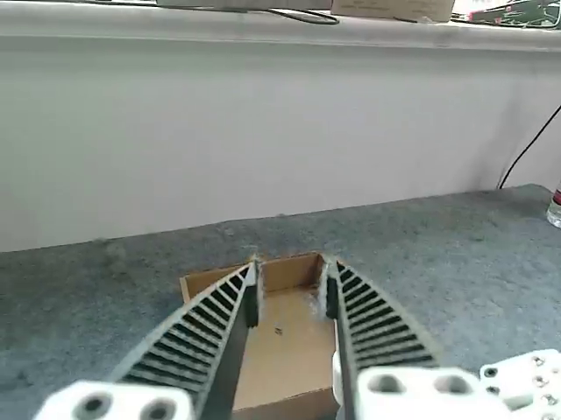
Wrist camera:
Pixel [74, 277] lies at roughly 42.8 cm from the camera.
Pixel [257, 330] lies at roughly 37.3 cm from the camera.
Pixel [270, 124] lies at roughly 49.9 cm from the camera.
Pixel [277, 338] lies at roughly 36.7 cm from the camera.
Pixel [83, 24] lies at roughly 36.1 cm from the camera.
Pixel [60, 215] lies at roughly 46.6 cm from the camera.
